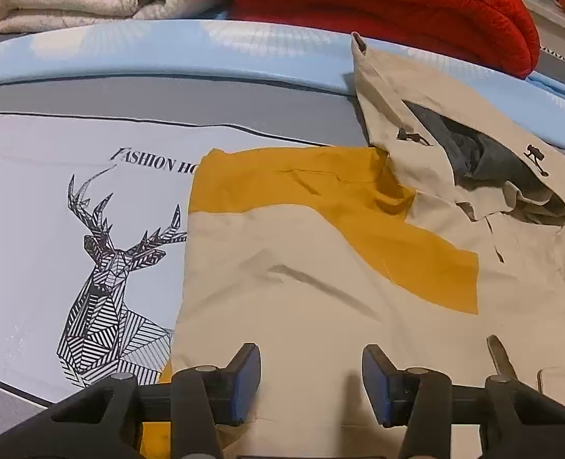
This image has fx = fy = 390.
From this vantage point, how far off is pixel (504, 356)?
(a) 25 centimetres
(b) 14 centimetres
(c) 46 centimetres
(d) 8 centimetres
(a) 25 centimetres
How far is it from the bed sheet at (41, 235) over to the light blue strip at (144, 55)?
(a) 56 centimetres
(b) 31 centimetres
(b) 31 centimetres
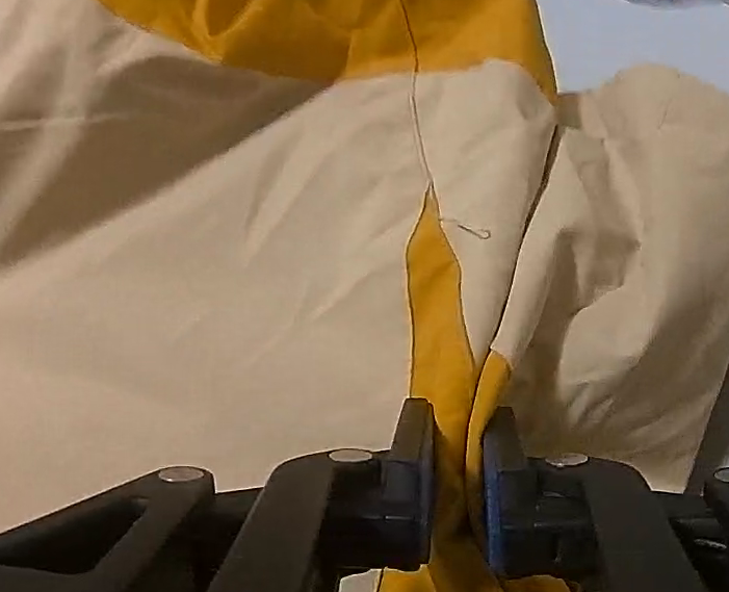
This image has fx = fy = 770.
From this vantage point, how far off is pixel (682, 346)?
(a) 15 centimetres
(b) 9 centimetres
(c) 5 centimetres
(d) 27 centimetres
(a) 15 centimetres
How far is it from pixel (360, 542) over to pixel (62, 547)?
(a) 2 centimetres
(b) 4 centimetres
(b) 4 centimetres
